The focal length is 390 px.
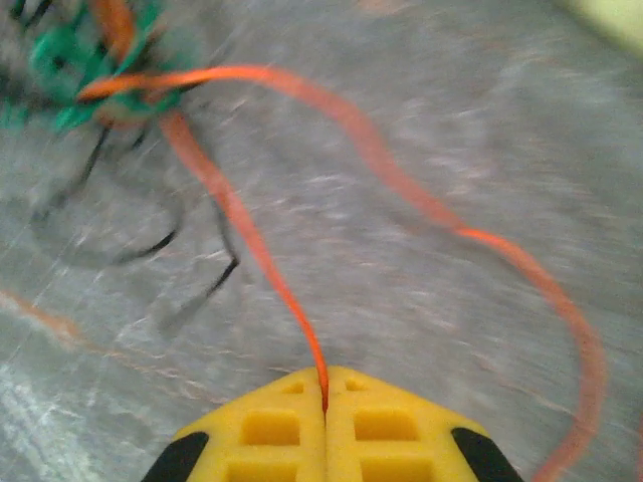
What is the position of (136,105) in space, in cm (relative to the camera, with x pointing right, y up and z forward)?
(-7.0, 4.9, 14.4)

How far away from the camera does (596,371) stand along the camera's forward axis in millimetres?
118

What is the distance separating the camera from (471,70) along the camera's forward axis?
6.04 inches

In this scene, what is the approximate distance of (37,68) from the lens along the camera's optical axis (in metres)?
0.147

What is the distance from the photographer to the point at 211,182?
13.5cm

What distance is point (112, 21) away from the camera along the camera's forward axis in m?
0.142

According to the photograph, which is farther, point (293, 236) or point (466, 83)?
point (466, 83)

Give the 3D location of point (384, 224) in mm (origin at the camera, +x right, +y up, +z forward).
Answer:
(20, 4, 131)

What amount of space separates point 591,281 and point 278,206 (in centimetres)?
10.5

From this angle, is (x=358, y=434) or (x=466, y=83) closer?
(x=358, y=434)

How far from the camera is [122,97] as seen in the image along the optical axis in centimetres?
14.4

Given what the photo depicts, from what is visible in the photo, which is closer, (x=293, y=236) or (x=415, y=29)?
(x=293, y=236)

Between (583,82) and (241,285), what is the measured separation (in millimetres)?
152

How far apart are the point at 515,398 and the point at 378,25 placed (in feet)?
0.478

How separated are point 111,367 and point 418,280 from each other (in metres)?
0.096

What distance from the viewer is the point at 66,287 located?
0.398 feet

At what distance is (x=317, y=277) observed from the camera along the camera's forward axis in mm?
125
